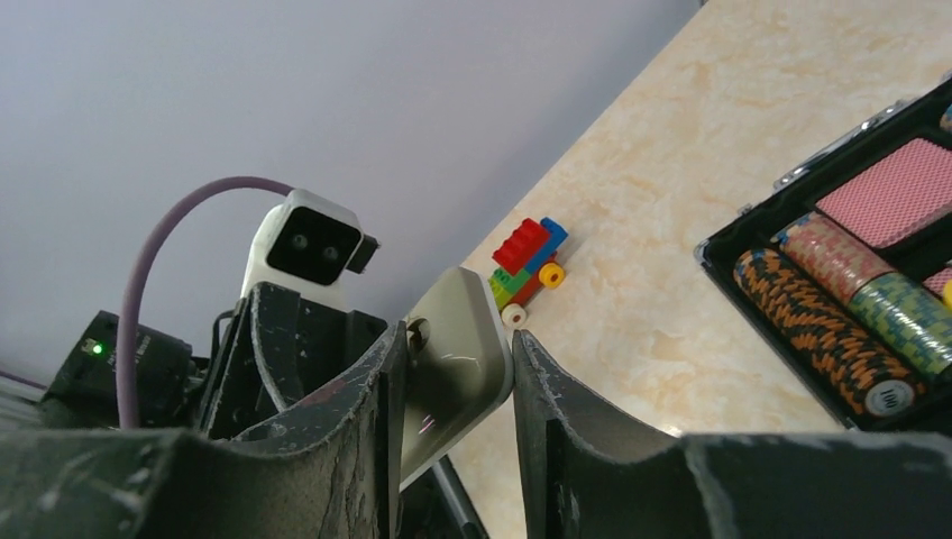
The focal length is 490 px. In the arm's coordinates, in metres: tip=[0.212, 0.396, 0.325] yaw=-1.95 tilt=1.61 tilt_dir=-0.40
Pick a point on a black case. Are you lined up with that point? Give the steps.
Black case: at (907, 122)
Spot straight below the gripper: (463, 339)
Offset right in the picture ≈ 0.244 m
Offset up in the picture ≈ 0.265 m
Picture right, in the arm's axes = (cos(yaw), sin(yaw)) = (cos(-1.95), sin(-1.95)) = (-0.370, -0.929)
Picture up, in the arm's axes = (-sin(yaw), cos(yaw)) = (0.929, -0.370)
Move = offset right · picture right + offset up · picture up = 0.244 · (-0.370, -0.929) + 0.265 · (0.929, -0.370) = (0.156, -0.325) m
Target = tip + move = (0.212, 0.396) + (0.156, -0.325) = (0.368, 0.071) m
Distance to move = √(0.156² + (-0.325)²) = 0.361 m
Lined up (within 0.02 m)? 0.361 ≥ 0.02, so no
